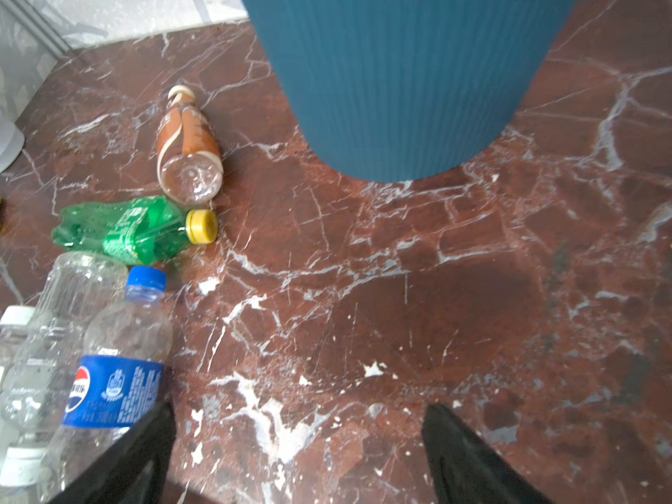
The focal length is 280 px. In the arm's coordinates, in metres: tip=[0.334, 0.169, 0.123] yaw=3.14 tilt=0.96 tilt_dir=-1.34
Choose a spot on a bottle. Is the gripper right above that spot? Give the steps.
Bottle: at (142, 229)
Going straight down, the gripper lands at: (344, 408)
Gap right in the picture ~ -0.166 m
Gap up in the picture ~ 0.137 m
Picture right, in the arm's axes = (cos(yaw), sin(yaw)) = (cos(3.14), sin(3.14)) = (-1.000, 0.002)
Picture up, in the arm's axes = (-sin(yaw), cos(yaw)) = (-0.002, -1.000)
Move = gap right * picture right + gap up * picture up = -0.166 * (-1.000, 0.002) + 0.137 * (-0.002, -1.000) = (0.166, -0.137) m
Target = tip + move = (0.334, 0.169) + (0.166, -0.137) = (0.500, 0.032) m
Length of the move = sqrt(0.166**2 + (-0.137)**2) = 0.215 m
Lined up (within 0.02 m)? 0.215 >= 0.02, so no
